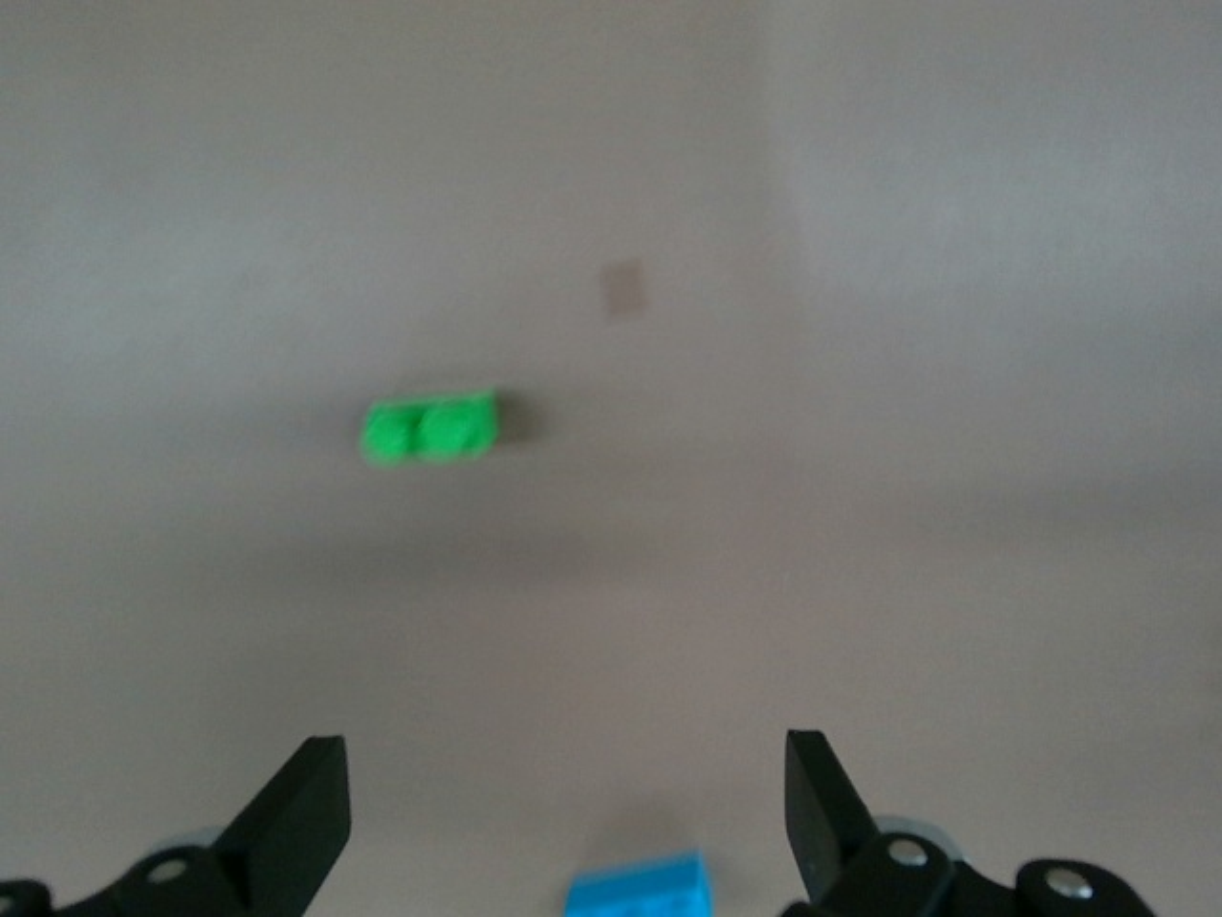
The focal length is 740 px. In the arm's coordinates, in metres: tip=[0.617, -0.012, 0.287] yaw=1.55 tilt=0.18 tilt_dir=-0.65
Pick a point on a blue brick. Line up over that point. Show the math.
Blue brick: at (669, 887)
Spot straight below the gripper: (650, 458)
Offset right in the image ≈ 0.011 m
Offset up in the image ≈ -0.281 m
Image right, in the arm's axes = (cos(yaw), sin(yaw)) = (cos(1.55), sin(1.55)) = (0.021, 1.000)
Image up, in the arm's axes = (-sin(yaw), cos(yaw)) = (-1.000, 0.021)
Move = offset right × image right + offset up × image up = 0.011 × (0.021, 1.000) + (-0.281) × (-1.000, 0.021) = (0.281, 0.005) m
Goal = tip + move = (0.617, -0.012) + (0.281, 0.005) = (0.898, -0.007) m
Length of the move = √(0.281² + 0.005²) = 0.281 m
Lined up before moving (within 0.02 m)? 0.281 ≥ 0.02, so no
